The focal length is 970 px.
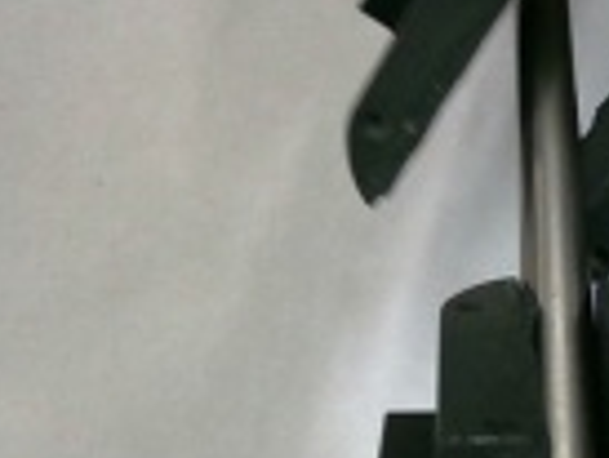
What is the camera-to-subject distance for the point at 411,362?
16.1 centimetres

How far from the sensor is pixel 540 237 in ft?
0.314

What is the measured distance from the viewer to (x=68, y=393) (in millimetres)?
162

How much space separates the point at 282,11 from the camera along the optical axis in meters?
0.175

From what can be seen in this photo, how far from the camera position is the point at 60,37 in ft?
0.574

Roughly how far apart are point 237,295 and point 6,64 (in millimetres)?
55

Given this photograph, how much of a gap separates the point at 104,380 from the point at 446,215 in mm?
63

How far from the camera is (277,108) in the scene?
6.75 inches

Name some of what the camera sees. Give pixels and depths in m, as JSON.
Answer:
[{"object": "thin metal rod", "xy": [553, 313], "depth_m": 0.091}]

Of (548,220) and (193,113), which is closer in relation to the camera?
(548,220)

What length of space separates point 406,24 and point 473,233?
0.064 metres

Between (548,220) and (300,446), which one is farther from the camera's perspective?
(300,446)

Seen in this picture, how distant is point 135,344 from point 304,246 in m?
0.032

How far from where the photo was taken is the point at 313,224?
0.167 meters

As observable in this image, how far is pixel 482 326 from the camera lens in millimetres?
88

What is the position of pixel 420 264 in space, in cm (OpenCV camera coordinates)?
(2.0, 0.6, 16.5)

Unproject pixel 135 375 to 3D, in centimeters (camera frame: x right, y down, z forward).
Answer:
(-2.6, 2.4, 16.2)
